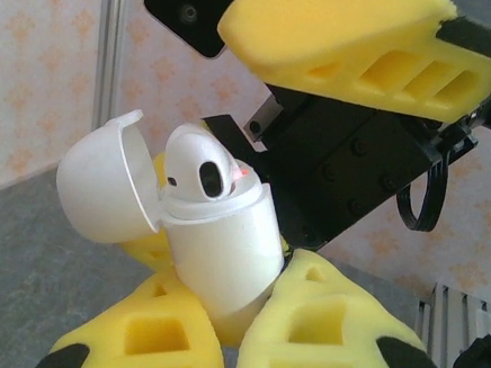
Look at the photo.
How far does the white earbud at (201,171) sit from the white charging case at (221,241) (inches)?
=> Around 0.5 in, point to point.
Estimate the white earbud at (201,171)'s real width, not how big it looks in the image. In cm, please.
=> Maybe 1.3 cm.
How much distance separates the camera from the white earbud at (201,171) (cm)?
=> Maybe 7.3 cm.
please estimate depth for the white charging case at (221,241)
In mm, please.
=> Roughly 71 mm from the viewpoint.
